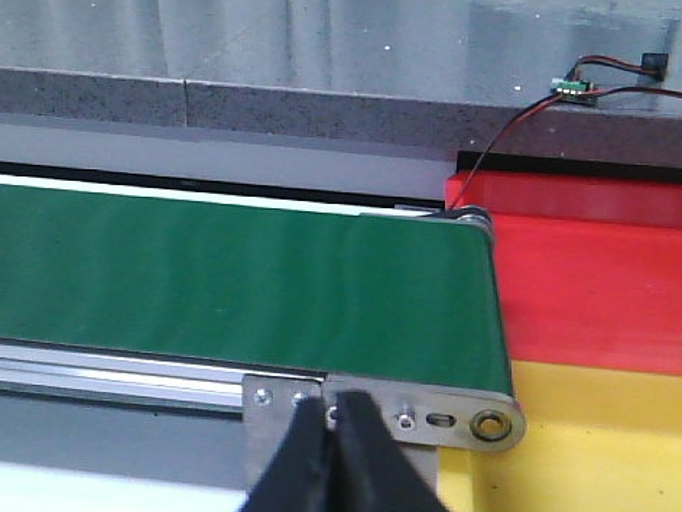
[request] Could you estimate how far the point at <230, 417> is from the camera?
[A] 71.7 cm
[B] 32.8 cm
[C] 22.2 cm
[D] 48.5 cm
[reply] B
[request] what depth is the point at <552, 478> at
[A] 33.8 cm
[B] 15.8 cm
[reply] A
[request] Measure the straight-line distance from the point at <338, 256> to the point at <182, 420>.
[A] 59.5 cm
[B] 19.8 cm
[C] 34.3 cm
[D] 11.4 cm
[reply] D
